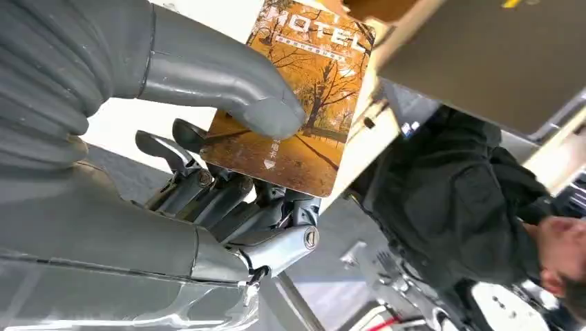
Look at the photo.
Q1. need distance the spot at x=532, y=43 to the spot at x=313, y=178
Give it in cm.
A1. Approx. 34.4 centimeters.

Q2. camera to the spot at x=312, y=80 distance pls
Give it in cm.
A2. Approx. 12.7 centimeters.

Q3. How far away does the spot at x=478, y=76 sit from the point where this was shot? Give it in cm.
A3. Approx. 33.9 centimeters.

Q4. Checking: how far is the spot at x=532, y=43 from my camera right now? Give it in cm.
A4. Approx. 31.7 centimeters.

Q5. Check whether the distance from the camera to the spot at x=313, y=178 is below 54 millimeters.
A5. Nope.

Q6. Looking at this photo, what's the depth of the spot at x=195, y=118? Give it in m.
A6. Approx. 0.324 meters.

